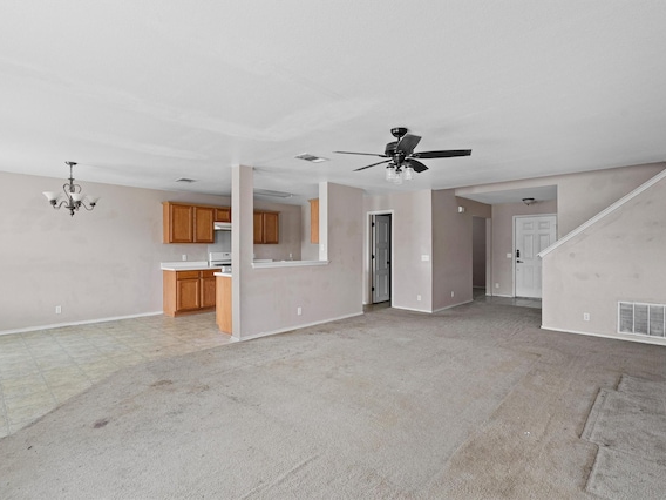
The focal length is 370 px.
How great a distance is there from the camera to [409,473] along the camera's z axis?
2.08m

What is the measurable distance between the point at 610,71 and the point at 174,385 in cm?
418

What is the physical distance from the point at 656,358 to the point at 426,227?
3889 millimetres

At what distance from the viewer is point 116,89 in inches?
104

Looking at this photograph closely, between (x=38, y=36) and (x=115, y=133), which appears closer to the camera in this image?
(x=38, y=36)

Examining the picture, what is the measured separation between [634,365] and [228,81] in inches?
188

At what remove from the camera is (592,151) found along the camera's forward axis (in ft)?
14.1

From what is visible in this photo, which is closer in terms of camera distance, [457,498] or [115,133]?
[457,498]

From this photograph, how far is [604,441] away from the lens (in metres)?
2.37

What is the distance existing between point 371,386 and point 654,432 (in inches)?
80.8

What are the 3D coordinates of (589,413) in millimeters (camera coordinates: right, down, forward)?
(1954, 1246, 2770)

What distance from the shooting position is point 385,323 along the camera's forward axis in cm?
608

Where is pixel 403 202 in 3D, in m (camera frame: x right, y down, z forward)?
(1.44, -0.96, 7.43)

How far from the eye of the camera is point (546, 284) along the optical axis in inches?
222

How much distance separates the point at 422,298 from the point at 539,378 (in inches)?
144

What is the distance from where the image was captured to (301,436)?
99.3 inches

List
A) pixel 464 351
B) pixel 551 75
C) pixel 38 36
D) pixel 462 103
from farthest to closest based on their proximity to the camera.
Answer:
pixel 464 351 > pixel 462 103 > pixel 551 75 > pixel 38 36

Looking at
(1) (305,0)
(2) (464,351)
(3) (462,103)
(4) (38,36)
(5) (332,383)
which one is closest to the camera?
(1) (305,0)

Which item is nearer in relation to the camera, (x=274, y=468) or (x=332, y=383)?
(x=274, y=468)

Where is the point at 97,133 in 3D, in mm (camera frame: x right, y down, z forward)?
(-2268, -1127, 3622)

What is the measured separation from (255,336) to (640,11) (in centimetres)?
491

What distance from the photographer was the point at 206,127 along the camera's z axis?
3446 millimetres

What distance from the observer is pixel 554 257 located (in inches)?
218
